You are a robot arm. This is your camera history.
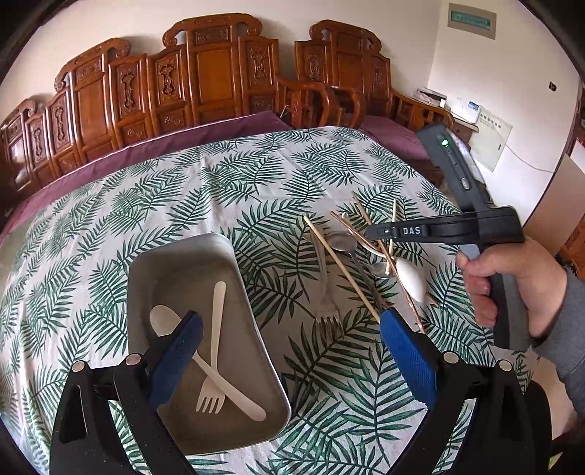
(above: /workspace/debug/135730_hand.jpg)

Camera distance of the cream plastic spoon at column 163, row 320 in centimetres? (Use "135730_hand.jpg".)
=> 19.6 cm
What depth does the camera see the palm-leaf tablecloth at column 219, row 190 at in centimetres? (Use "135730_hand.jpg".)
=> 38.1 cm
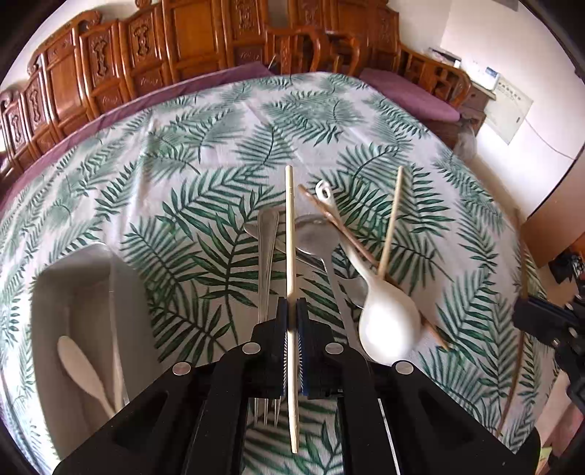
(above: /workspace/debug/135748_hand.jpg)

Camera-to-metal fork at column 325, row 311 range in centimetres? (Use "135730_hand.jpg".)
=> 24.2 cm
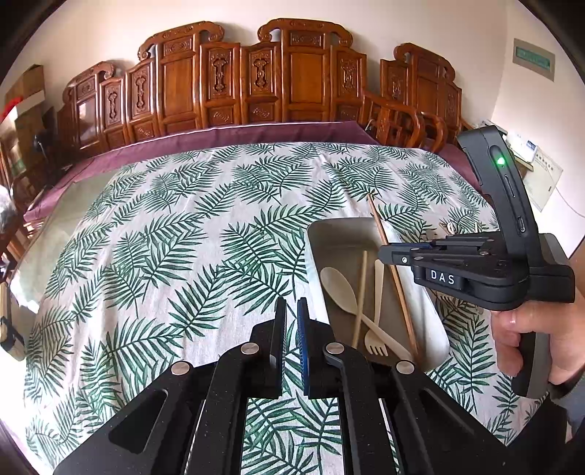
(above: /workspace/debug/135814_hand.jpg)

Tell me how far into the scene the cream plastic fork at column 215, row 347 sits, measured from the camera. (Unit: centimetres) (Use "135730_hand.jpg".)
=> 20.4 cm
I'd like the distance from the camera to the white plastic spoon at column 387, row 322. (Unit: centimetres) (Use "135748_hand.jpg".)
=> 13.9 cm
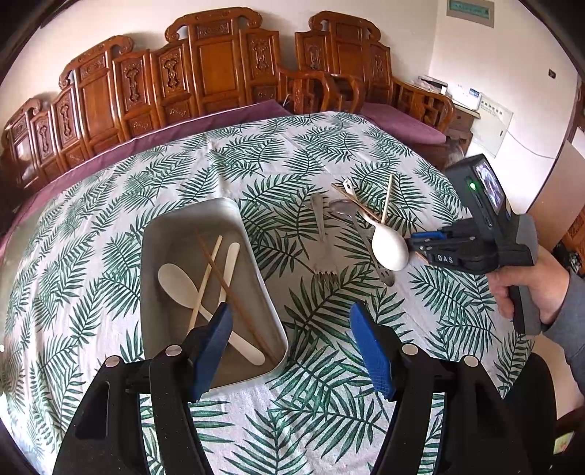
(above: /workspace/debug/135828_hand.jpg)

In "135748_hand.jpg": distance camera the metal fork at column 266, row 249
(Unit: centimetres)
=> 18.9 cm
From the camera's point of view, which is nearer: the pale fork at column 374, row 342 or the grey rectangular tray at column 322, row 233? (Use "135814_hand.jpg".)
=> the pale fork
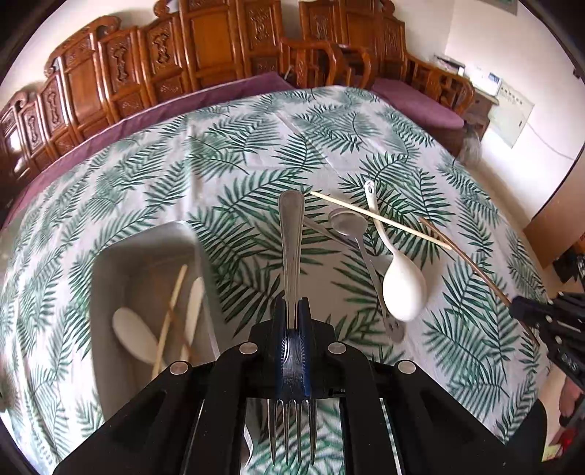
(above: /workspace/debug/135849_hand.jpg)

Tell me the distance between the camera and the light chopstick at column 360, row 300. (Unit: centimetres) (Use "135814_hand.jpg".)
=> 26.7 cm
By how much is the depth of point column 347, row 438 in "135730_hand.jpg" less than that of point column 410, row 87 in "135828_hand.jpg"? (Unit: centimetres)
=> 85.9 cm
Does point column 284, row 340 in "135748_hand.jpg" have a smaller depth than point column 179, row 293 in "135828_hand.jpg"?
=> yes
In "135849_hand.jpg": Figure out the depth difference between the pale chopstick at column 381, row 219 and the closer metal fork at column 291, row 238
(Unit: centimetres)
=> 9.7 cm
